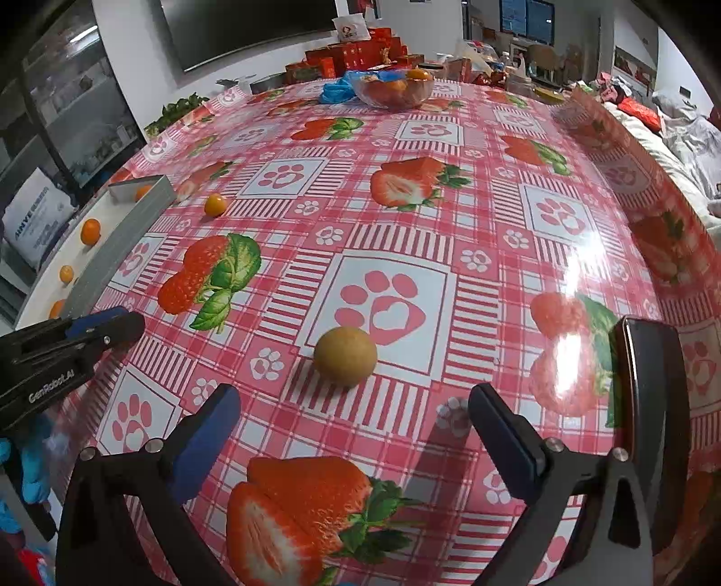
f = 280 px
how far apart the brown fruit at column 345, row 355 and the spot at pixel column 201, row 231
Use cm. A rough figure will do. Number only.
19
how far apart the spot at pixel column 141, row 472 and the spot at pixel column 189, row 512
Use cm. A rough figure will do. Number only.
8
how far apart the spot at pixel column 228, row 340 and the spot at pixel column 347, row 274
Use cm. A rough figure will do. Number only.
8
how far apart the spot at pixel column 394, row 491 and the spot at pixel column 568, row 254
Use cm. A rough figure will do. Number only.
19
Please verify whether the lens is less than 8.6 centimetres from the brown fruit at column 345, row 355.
no
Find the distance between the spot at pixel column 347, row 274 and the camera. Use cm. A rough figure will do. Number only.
16
